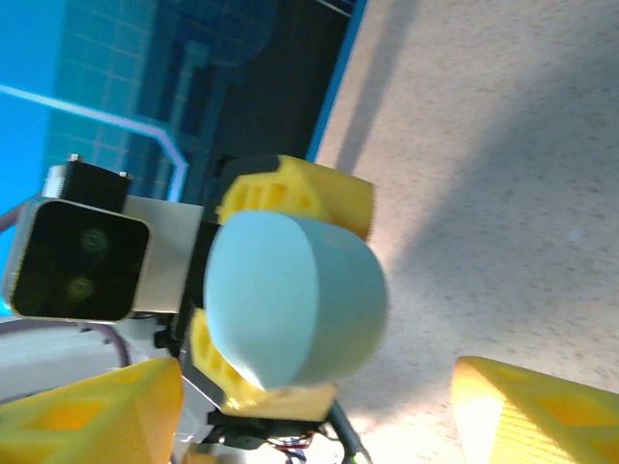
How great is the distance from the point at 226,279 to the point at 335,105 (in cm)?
58.7

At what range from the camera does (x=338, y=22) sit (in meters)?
0.661

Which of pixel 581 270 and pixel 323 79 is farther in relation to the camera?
pixel 323 79

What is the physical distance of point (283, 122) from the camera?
2.248ft

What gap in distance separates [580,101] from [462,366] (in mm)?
275

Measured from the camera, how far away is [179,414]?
0.094 metres

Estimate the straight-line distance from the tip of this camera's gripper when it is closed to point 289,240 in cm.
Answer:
3.6

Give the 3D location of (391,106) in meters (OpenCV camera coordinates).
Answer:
(0.103, -0.166, 0.486)

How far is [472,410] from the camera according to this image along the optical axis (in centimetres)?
8.3

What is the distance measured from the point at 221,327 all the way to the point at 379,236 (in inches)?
14.71

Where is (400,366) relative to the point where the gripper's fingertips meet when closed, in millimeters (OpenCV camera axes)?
(89, 97, 287)

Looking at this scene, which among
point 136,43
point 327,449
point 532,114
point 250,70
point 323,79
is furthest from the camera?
point 323,79

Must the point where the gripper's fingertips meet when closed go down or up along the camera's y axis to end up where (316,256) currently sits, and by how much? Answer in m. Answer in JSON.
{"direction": "up", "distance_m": 0.030}

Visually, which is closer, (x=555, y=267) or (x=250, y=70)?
(x=555, y=267)

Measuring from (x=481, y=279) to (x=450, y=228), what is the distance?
61 mm

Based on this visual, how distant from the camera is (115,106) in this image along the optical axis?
58.1cm

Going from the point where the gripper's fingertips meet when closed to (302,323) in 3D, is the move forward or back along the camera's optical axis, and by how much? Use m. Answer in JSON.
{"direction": "back", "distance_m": 0.018}

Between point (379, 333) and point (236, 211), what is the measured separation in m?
0.076

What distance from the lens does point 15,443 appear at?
0.191ft

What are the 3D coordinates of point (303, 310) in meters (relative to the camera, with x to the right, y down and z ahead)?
(-0.002, 0.015, 0.075)

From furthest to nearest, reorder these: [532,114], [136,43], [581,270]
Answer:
1. [136,43]
2. [532,114]
3. [581,270]

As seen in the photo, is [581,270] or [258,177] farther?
[581,270]

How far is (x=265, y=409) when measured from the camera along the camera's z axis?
107mm

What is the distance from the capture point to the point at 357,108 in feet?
1.850

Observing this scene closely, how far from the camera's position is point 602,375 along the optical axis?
0.748 ft

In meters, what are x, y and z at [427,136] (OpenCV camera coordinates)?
(0.128, -0.108, 0.412)
